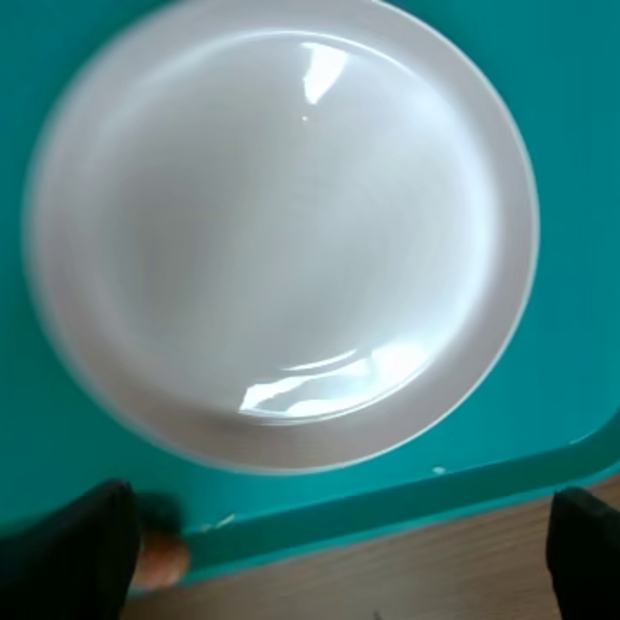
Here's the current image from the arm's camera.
The along-axis distance from the fingertips to the white bowl @ column 285, row 229 works out to fourteen centimetres.
